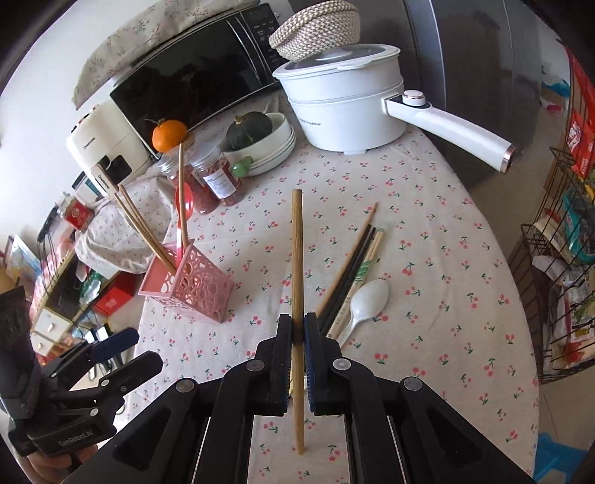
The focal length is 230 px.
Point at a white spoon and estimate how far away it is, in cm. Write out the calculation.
Position in the image: (370, 298)
Endpoints: (351, 300), (368, 319)
Size in the image = sqrt((368 - 351)^2 + (319 - 300)^2) = 25 px
Actual size ≈ 2.7 cm
Distance = focal length * actual size / size in the image = 230 * 2.7 / 25 = 24.8 cm
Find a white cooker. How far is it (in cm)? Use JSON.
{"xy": [352, 105], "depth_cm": 28.5}
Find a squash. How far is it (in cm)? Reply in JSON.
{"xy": [253, 126], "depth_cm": 38.1}
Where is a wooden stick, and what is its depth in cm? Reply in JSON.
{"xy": [296, 204], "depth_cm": 15.9}
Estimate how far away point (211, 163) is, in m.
0.34
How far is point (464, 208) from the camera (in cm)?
25.3
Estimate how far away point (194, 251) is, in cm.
25.4
